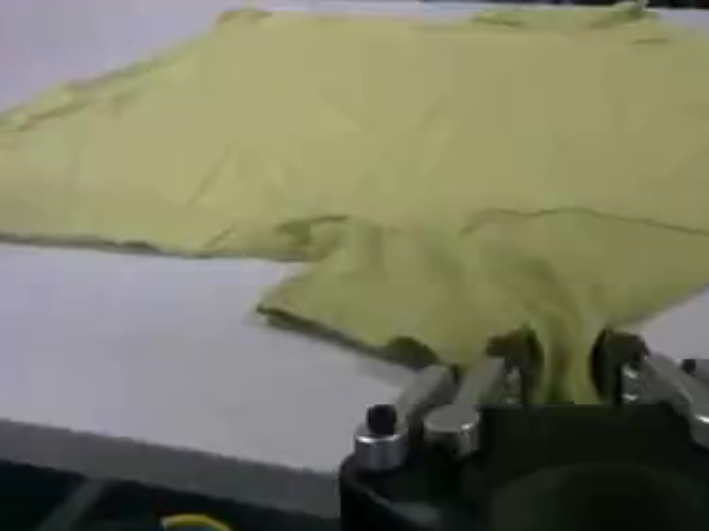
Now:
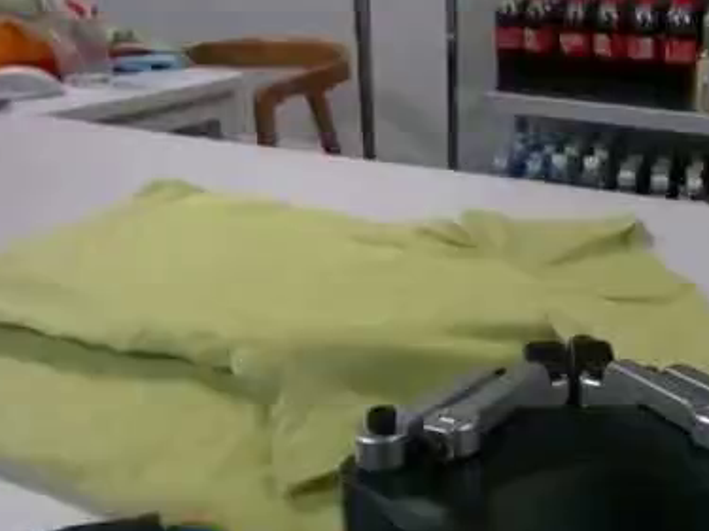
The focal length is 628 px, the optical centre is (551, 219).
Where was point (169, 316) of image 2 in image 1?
[251, 109]
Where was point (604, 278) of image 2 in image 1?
[605, 61]
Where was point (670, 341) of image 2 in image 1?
[668, 92]
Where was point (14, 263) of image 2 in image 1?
[91, 90]
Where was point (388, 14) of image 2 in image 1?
out of view
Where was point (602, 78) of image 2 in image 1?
out of view
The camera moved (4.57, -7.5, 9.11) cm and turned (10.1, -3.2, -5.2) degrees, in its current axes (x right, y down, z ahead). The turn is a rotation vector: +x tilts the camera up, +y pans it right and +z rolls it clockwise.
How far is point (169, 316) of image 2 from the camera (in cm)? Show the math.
Match in image 1: (251, 109)
Lens distortion: small
With the camera's turn undone = (251, 109) rotated by (-10.1, 3.2, 5.2) degrees = (304, 198)
Shift in x = 304 - 169 = 135 px
Pixels from centre = 304 - 551 = -247 px
Depth = (focal length * move right - pixels from centre * move ahead) / shift = (628 * 4.57 - (-247) * 9.11) / 135 = (2869.96 - (-2250.17)) / 135 = 5120.13 / 135 = 37.9 cm
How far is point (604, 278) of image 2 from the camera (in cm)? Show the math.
Match in image 1: (605, 61)
Lens distortion: small
With the camera's turn undone = (605, 61) rotated by (-10.1, 3.2, 5.2) degrees = (648, 181)
Shift in y = 181 - 278 = -97 px
Pixels from centre = 181 - 219 = -38 px
Depth = (focal length * move down - pixels from centre * move ahead) / shift = (628 * (-7.5) - (-38) * 9.11) / (-97) = (-4710 - (-346.18)) / (-97) = -4363.82 / (-97) = 45.0 cm
